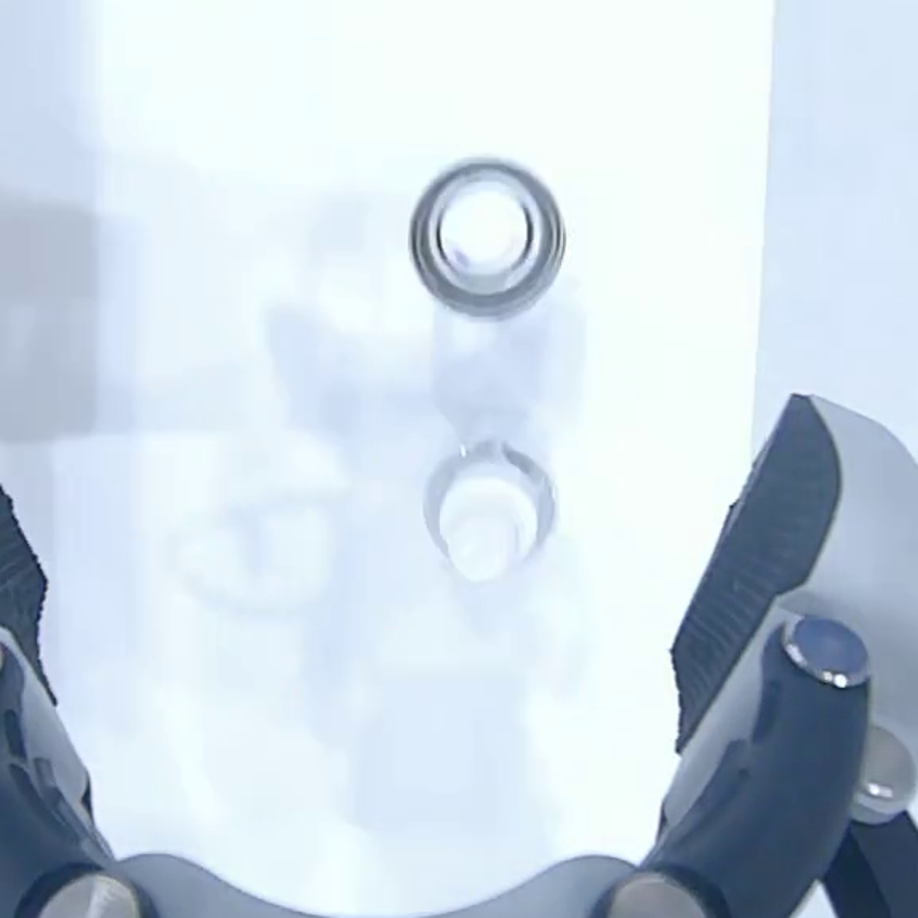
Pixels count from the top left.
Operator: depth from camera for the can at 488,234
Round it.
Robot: 21 centimetres.
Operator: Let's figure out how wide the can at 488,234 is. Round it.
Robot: 4 centimetres.
